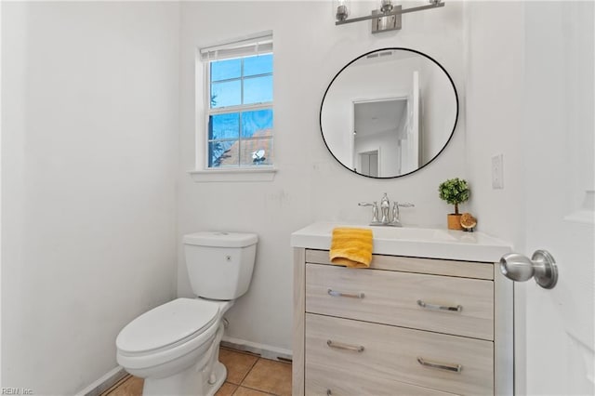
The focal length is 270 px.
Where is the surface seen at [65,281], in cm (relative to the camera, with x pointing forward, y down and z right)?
(125, 39, -109)

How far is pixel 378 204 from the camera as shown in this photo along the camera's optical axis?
1.47m

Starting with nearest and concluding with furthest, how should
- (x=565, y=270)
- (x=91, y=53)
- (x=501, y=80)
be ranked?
(x=565, y=270)
(x=501, y=80)
(x=91, y=53)

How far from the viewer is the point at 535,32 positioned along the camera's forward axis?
41cm

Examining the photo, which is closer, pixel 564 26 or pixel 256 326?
pixel 564 26

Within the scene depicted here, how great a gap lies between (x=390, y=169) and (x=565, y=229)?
3.71 ft

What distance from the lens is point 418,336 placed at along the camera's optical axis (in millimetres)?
970

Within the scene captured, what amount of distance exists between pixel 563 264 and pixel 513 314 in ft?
2.14

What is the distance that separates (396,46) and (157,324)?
72.7 inches

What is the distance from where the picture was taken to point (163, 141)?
1.80 m

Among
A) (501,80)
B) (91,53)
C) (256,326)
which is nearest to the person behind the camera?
(501,80)

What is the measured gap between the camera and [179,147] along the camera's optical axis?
6.30 feet

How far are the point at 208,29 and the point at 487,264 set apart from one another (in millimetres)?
2112

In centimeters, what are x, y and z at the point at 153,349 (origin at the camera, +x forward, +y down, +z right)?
(104, 59, -56)

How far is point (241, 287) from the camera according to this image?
1592 millimetres

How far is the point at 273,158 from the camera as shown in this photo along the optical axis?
5.57 feet

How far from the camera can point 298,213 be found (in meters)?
1.63

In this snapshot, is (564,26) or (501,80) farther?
(501,80)

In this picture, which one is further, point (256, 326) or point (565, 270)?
point (256, 326)

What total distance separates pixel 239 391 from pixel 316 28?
2.09 meters

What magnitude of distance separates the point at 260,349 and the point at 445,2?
226 cm

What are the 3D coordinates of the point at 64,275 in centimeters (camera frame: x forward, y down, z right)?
(125, 36, -109)

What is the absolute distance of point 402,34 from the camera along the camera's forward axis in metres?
1.46
